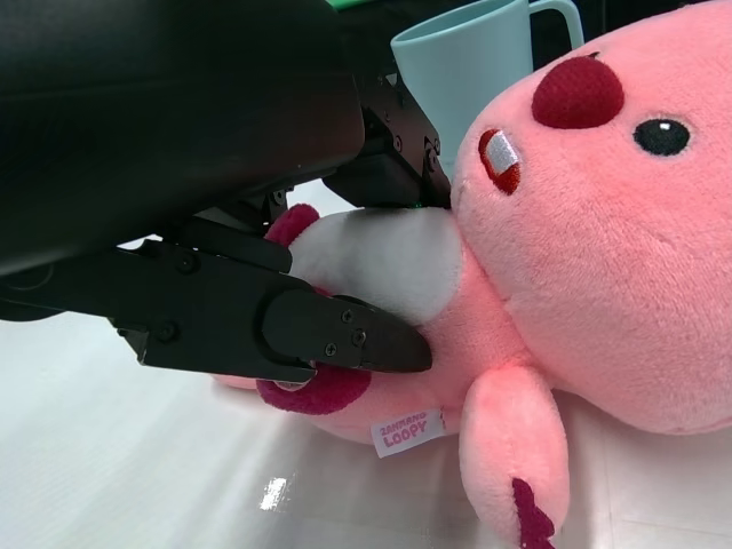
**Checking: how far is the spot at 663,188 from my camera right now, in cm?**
Its depth is about 9.4 centimeters.

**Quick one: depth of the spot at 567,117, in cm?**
Close to 10.5 centimeters.

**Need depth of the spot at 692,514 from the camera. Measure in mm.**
Roughly 115 millimeters.

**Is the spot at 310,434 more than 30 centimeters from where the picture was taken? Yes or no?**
No.

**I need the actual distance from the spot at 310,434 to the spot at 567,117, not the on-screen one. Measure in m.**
I'd say 0.141 meters.

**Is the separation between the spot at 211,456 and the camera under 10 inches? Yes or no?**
Yes.

